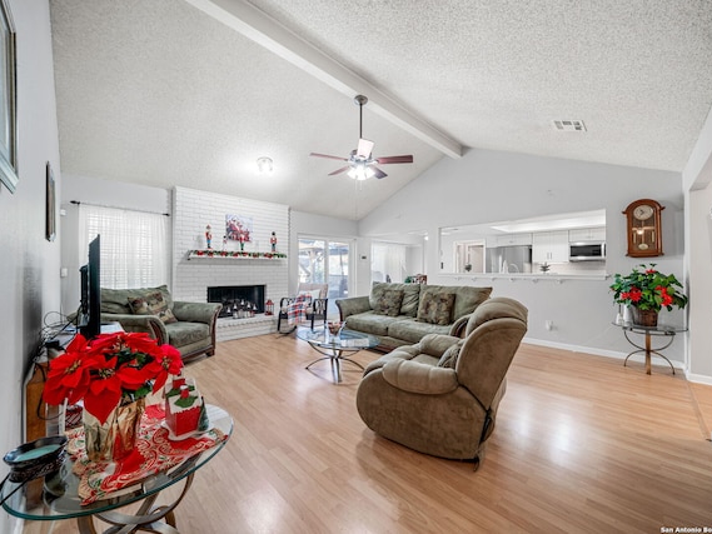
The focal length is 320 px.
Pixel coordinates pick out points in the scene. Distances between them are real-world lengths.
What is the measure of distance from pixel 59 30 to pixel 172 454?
3487 millimetres

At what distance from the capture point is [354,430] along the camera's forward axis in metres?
2.37

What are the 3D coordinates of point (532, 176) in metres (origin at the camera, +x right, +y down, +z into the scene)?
(2.69, -1.37, 4.80)

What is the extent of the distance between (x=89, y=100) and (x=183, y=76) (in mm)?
1014

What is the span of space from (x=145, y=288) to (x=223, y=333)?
1.30 meters

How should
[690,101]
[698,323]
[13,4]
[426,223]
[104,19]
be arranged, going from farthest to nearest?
1. [426,223]
2. [698,323]
3. [104,19]
4. [690,101]
5. [13,4]

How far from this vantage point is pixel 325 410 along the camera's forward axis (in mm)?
2713

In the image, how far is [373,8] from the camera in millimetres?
2122

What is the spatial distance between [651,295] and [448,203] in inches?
129

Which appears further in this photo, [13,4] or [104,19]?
[104,19]

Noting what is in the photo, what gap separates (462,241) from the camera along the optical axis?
8.12 m

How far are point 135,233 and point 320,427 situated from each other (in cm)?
406

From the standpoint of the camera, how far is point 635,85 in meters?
2.15

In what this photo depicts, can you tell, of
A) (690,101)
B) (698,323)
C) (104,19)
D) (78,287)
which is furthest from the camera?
(78,287)

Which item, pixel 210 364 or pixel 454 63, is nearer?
pixel 454 63

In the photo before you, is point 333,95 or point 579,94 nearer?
point 579,94

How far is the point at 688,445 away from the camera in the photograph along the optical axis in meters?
2.10

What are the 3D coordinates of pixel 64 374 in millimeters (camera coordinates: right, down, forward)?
(-833, 309, 962)

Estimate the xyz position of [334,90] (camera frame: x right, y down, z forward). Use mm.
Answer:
(-243, -2112, 3885)

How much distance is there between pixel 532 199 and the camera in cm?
481

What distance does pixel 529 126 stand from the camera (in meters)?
3.49

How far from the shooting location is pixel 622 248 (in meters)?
4.07

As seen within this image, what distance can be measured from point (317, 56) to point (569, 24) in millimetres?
2046
